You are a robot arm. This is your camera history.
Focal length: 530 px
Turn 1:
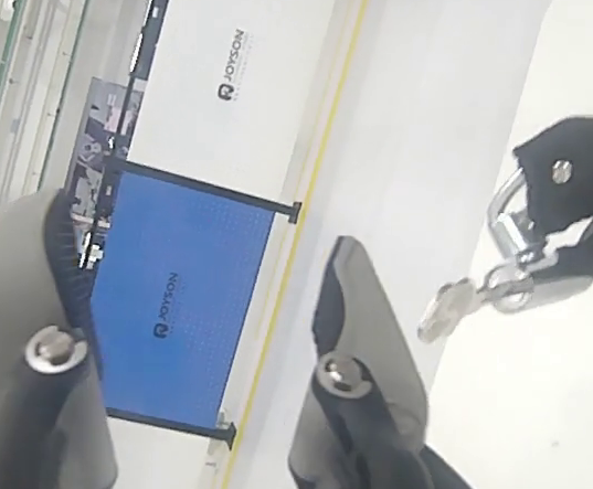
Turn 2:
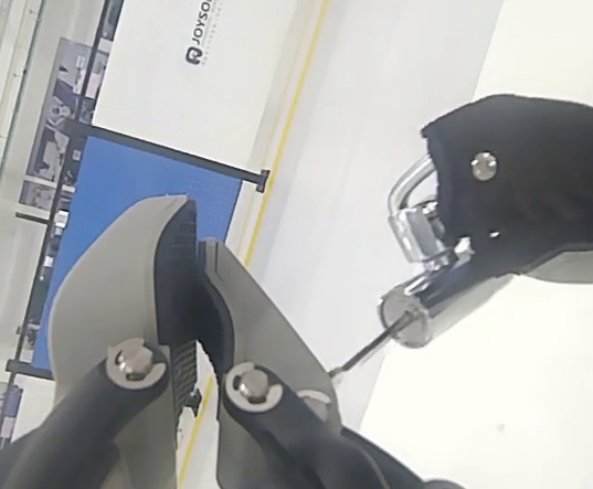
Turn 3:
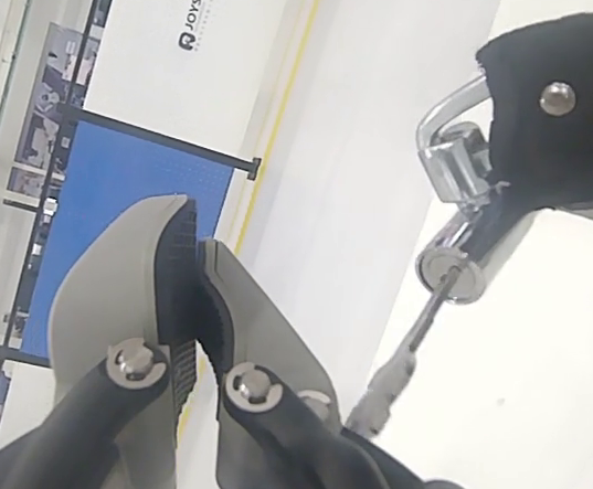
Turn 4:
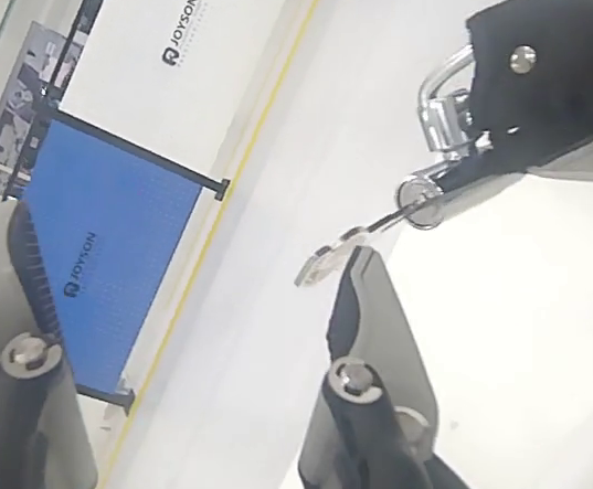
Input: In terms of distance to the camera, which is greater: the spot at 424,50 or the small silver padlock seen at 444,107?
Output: The spot at 424,50.
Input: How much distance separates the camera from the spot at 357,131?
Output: Approximately 215.6 cm.
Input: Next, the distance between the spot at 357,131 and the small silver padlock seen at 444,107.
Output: Approximately 202.6 cm.
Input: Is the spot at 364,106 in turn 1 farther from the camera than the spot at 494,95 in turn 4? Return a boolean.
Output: True
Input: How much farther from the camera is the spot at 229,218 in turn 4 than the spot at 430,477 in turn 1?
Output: 291.1 cm.
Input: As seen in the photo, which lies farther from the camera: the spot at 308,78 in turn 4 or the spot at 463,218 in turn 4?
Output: The spot at 308,78 in turn 4.
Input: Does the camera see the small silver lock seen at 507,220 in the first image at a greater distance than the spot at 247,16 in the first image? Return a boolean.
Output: False
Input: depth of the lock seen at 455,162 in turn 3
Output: Approximately 15.4 cm.
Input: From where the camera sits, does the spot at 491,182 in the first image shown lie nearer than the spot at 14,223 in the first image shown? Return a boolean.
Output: False
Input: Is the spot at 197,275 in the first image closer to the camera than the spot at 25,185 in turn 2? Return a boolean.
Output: True
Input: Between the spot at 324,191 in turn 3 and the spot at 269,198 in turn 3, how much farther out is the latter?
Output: Approximately 54.6 cm.
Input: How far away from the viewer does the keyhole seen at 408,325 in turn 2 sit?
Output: Approximately 17.6 cm.
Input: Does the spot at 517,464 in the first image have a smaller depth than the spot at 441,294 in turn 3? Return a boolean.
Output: False
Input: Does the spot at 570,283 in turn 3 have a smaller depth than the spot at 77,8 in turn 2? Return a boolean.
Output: True
